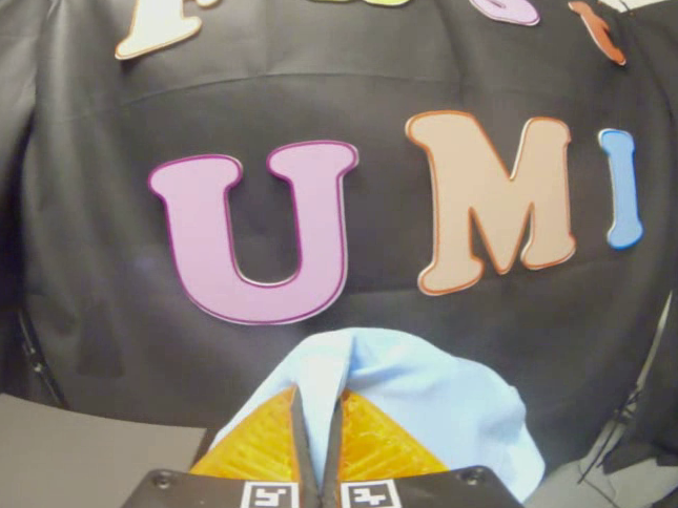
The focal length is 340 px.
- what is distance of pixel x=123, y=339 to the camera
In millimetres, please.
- 491 millimetres, roughly.
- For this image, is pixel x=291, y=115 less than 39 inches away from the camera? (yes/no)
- yes
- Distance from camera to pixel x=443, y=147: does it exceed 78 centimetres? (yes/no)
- no
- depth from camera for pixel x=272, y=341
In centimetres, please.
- Pixel x=272, y=341 sits about 50.6 centimetres away.
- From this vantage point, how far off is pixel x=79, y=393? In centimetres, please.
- Estimated at 49.3 centimetres.
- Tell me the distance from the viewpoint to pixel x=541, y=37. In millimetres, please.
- Roughly 473 millimetres from the viewpoint.
